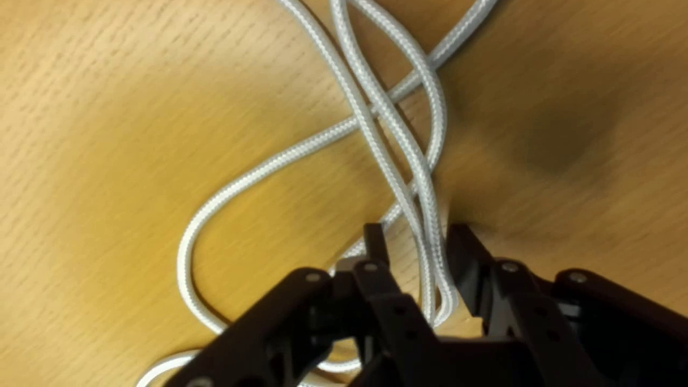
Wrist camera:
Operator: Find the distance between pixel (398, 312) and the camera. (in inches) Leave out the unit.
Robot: 3.8
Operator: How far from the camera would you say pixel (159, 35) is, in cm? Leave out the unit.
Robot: 16.5
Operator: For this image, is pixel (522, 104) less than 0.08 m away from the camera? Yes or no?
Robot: no
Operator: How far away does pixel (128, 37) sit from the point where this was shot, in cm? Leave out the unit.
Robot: 16.8
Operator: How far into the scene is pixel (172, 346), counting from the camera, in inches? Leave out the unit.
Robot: 8.5
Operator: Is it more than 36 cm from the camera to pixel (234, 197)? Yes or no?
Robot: no
